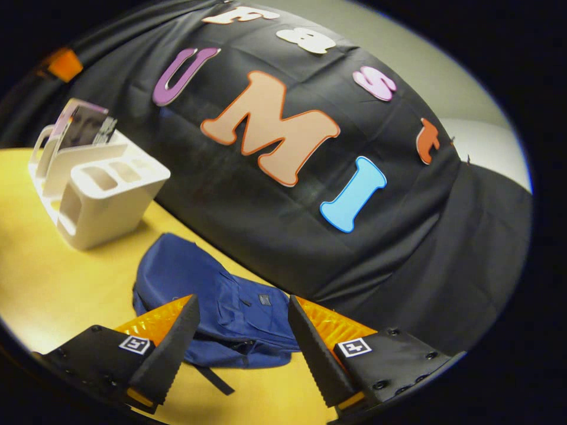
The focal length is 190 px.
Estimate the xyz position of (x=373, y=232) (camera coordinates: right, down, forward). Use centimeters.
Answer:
(35.5, 8.4, 67.3)

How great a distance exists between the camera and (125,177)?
25.0 cm

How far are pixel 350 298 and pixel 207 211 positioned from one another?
73.2 cm

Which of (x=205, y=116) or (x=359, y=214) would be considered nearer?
(x=205, y=116)

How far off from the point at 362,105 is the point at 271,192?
1.614ft

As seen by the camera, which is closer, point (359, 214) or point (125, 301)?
point (125, 301)

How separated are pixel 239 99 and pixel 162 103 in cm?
24.2

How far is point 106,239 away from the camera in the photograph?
23.1 centimetres

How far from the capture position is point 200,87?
0.43 meters

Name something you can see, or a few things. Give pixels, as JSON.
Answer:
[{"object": "wooden table", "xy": [25, 266]}, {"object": "blue schoolbag", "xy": [220, 301]}, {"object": "bookshelf", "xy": [99, 189]}]

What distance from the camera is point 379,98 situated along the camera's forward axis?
0.54 m

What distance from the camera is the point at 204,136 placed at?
1.639 ft

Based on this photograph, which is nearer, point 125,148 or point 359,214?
point 125,148

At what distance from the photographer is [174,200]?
1.816ft

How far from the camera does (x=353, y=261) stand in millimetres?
688

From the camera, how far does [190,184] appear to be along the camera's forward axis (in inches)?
21.44

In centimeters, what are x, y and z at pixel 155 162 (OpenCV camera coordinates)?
(-28.7, -13.6, 34.4)

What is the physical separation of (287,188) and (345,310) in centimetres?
69.8
